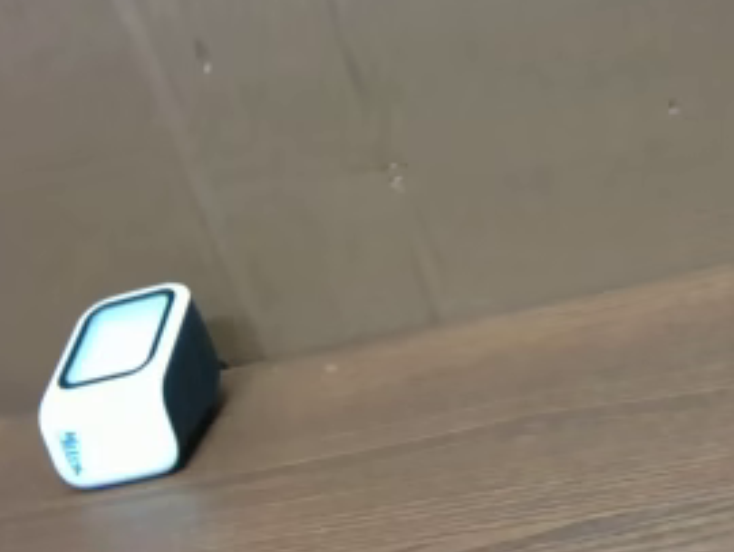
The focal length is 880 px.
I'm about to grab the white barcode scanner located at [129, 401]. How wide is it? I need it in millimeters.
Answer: 119 mm
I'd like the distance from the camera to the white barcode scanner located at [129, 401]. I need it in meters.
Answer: 0.547 m
